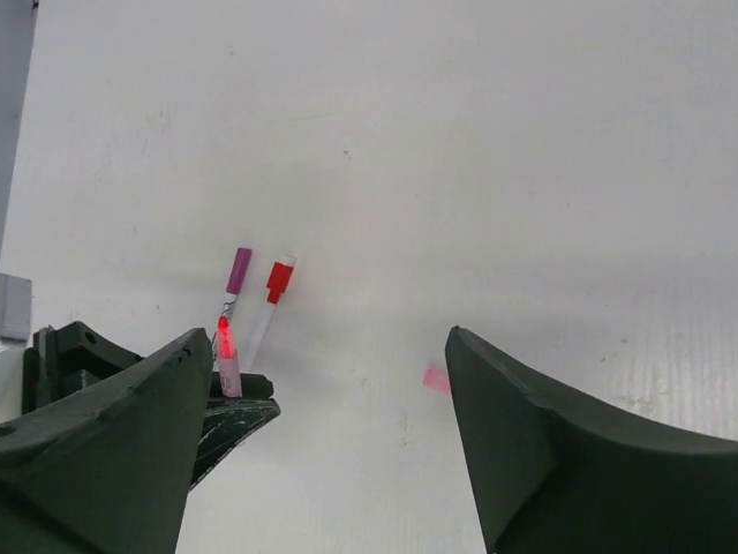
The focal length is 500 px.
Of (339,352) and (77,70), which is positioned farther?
(77,70)

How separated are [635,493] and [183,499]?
10.2cm

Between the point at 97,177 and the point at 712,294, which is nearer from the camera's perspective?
the point at 712,294

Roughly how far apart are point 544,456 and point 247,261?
1.224 feet

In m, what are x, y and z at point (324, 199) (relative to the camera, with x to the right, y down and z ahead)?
(-0.037, -0.064, 0.411)

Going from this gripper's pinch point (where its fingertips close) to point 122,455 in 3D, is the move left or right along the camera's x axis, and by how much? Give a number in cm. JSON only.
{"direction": "left", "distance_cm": 3.2}

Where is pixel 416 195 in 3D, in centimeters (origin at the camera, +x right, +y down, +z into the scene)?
(3.5, -6.1, 37.9)

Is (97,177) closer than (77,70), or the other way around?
(97,177)

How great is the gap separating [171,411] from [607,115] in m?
0.329

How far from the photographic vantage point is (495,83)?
0.367m

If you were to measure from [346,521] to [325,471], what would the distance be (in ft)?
0.125

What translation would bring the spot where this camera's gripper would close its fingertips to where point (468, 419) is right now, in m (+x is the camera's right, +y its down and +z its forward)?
(0.037, 0.018, -0.019)

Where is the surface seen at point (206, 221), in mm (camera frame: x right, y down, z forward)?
(-152, -52, 458)

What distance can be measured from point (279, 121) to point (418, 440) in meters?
0.291

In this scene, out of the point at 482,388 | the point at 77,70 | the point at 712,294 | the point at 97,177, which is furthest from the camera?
the point at 77,70

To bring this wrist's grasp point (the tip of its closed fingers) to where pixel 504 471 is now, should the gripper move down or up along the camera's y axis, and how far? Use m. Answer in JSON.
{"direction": "down", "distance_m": 0.021}

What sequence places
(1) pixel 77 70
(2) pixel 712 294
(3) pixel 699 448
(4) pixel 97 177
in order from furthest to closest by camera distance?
(1) pixel 77 70
(4) pixel 97 177
(2) pixel 712 294
(3) pixel 699 448

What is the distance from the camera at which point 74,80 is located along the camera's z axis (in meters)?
0.576

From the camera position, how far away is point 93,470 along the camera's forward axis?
0.073 metres

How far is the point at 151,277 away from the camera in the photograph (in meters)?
0.478

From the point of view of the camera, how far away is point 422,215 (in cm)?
37.5

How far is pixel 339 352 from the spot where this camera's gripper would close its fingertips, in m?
0.241

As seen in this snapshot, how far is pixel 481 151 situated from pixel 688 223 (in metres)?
0.136

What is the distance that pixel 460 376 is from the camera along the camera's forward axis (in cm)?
13.7

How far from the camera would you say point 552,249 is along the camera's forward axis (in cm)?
33.6

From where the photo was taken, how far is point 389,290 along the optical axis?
377 mm

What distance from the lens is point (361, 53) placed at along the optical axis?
417 mm
